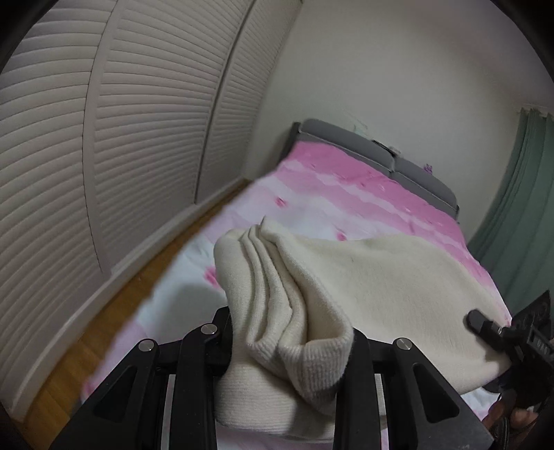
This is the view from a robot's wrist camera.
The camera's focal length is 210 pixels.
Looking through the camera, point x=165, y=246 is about 123.2 cm away.
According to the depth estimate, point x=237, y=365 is 7.1 cm from the camera.
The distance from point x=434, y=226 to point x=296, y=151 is 108.0 cm.
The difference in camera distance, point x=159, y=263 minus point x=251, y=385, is 105.9 cm.
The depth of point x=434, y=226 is 115.1 cm.
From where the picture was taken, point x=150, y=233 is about 106.9 cm away.
